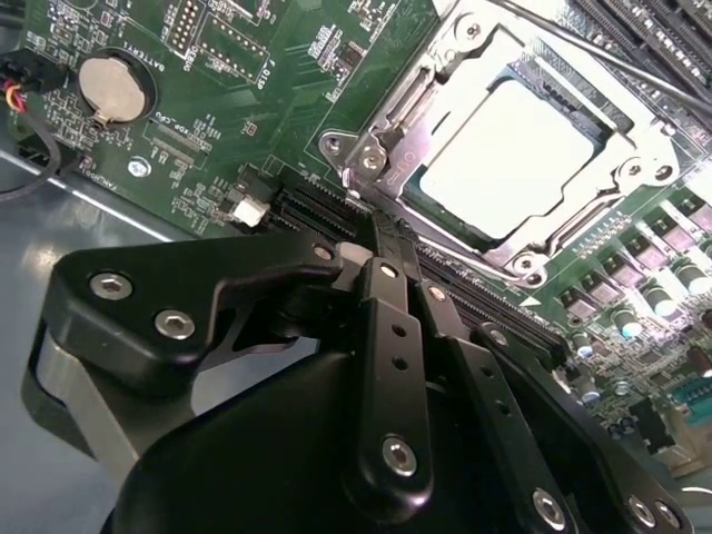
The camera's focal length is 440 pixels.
<question>Need depth of the point at (319, 318) from the camera. I need it in inches.</question>
<answer>4.3 inches</answer>
<question>The point at (526, 345) and the cpu cover near (445, 83): which is further from the camera?</question>
<answer>the point at (526, 345)</answer>
<question>Q: distance between the cpu cover near (445, 83) and the point at (319, 318) (inches)?</question>
<answer>3.0 inches</answer>
<question>Which would the camera see as farther away: the point at (165, 312) or the seated cpu near (514, 156)?</question>
<answer>the seated cpu near (514, 156)</answer>
<question>Estimate the true distance between the point at (211, 161) and the seated cpu near (514, 156). I need it in inches.</question>
<answer>3.9 inches</answer>
